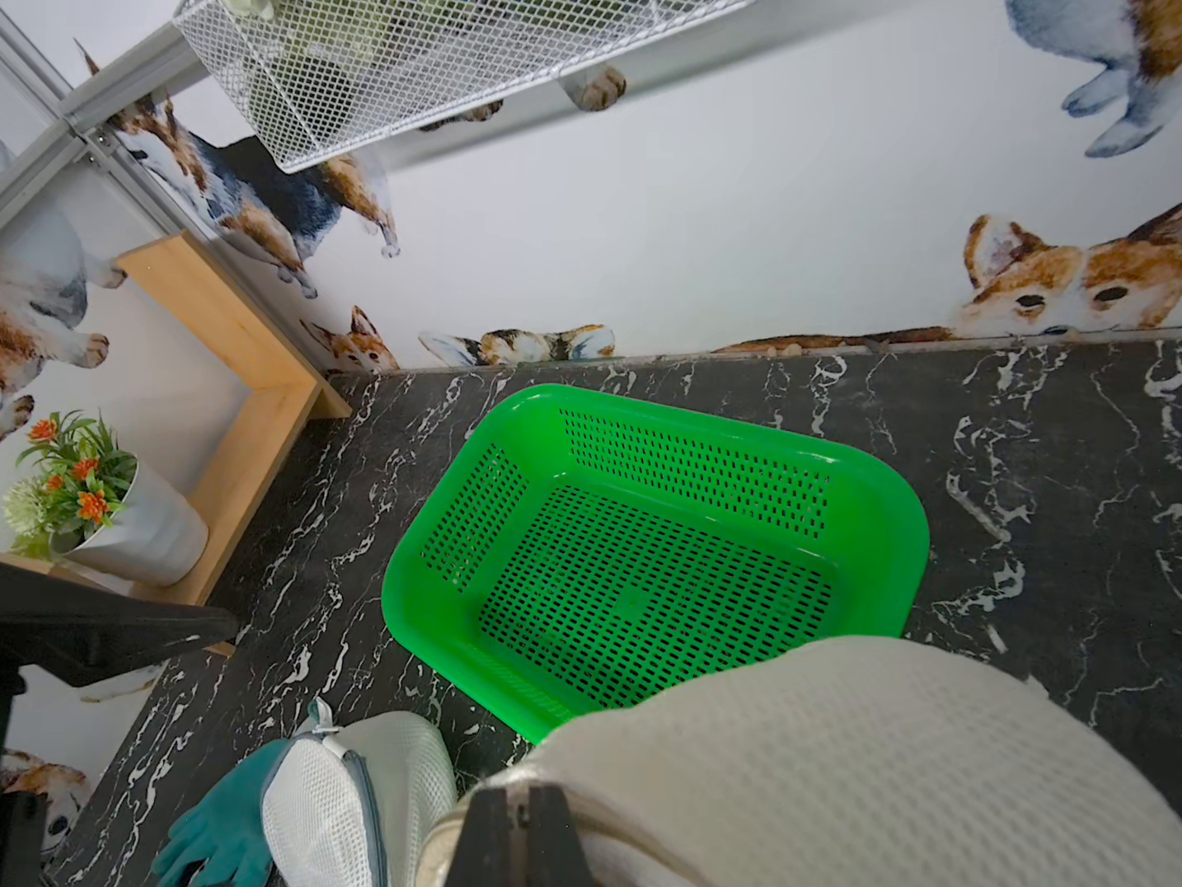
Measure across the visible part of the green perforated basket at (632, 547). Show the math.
Actual size ≈ 40.1 cm
Edge pixels: (383, 609), (881, 462)
Size in the image = sqrt((881 - 383)^2 + (609 - 462)^2) = 519 px
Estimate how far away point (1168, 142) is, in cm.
36.5
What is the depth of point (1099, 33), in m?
0.338
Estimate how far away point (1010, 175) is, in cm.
40.9
